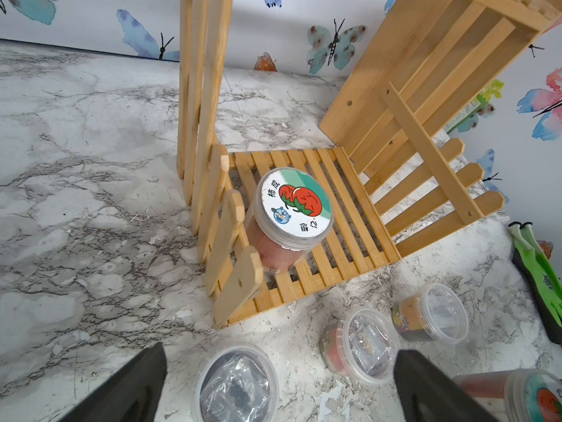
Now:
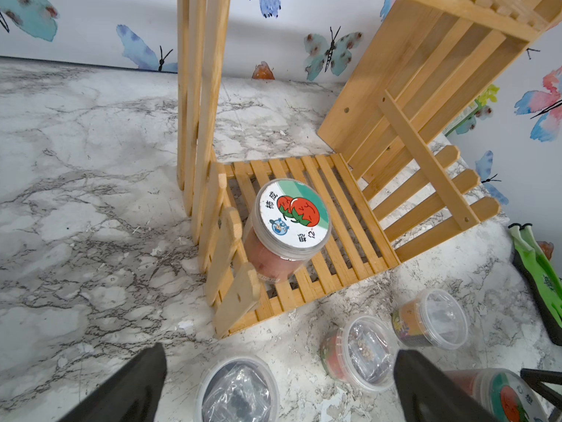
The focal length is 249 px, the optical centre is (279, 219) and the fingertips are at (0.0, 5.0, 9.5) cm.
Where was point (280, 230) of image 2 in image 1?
[282, 219]
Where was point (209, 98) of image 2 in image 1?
[212, 82]
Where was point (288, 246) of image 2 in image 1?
[289, 235]
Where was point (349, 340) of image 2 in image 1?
[350, 333]
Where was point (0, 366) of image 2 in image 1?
out of view
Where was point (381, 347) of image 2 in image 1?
[382, 340]
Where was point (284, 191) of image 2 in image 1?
[286, 180]
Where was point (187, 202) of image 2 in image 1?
[187, 191]
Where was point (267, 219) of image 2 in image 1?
[269, 207]
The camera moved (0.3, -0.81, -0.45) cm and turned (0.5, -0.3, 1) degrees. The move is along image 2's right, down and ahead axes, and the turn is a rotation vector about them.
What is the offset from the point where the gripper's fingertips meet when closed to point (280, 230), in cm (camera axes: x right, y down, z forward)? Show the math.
In image 1: (282, 219)
Lens distortion: small
Without the rotation = (282, 219) rotated by (-0.5, 0.3, -1) degrees = (283, 221)
Disparity in y = 221 − 230 = -9 px, too small to triangulate
Estimated depth ≈ 23.2 cm
Right of the camera = (x − centre x) × depth / focal length = (280 − 279) × 23.2 / 249 = 0.1 cm
Down from the camera = (y − centre y) × depth / focal length = (230 − 219) × 23.2 / 249 = 1.0 cm
From the fingertips = (right, down, depth) − fingertips = (0.1, 1.0, 23.2) − (0.0, 5.0, 9.5) = (0.1, -4.0, 13.7) cm
Between the fingers? no
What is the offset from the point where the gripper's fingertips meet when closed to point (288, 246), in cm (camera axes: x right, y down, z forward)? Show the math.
In image 1: (289, 235)
Lens distortion: small
Without the rotation = (289, 235) rotated by (-0.5, 0.3, -1) degrees = (291, 237)
Disparity in y = 237 − 246 = -9 px, too small to triangulate
Estimated depth ≈ 22.8 cm
Right of the camera ≈ 0.8 cm
Down from the camera ≈ 2.3 cm
From the fingertips = (right, down, depth) − fingertips = (0.8, 2.3, 22.8) − (0.0, 5.0, 9.5) = (0.8, -2.7, 13.3) cm
Between the fingers? no
